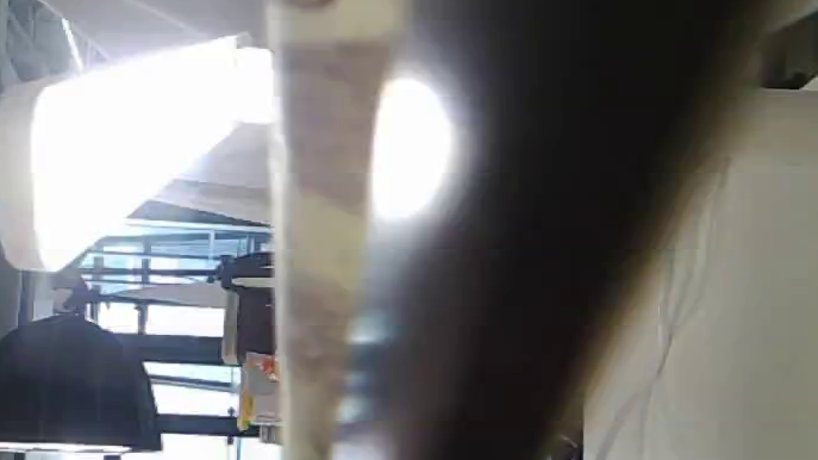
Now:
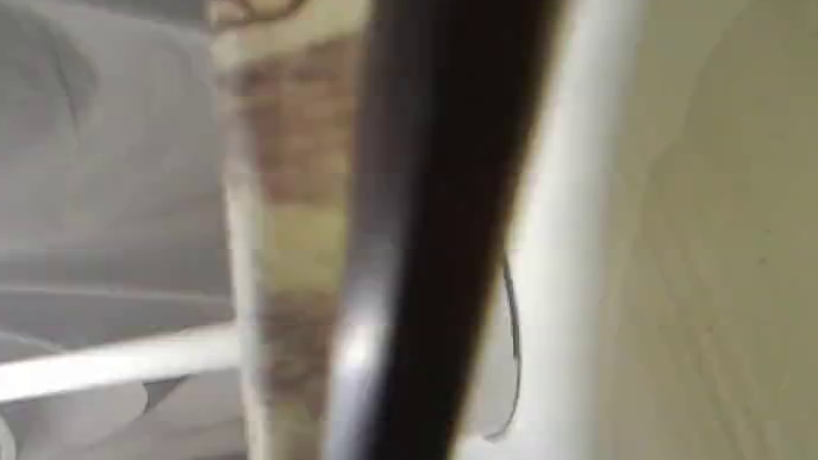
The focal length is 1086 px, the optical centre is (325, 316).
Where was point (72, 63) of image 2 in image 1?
out of view
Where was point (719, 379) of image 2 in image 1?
out of view
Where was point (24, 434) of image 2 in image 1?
hidden
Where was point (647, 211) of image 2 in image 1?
out of view
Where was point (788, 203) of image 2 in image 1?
out of view
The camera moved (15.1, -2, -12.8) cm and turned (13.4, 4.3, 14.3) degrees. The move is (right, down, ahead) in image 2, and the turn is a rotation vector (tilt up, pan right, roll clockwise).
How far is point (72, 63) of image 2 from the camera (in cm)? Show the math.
Match in image 1: out of view, so can't triangulate
Estimated depth ≈ 168.0 cm
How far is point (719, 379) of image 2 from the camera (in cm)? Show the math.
Match in image 1: out of view, so can't triangulate
Estimated depth ≈ 36.9 cm
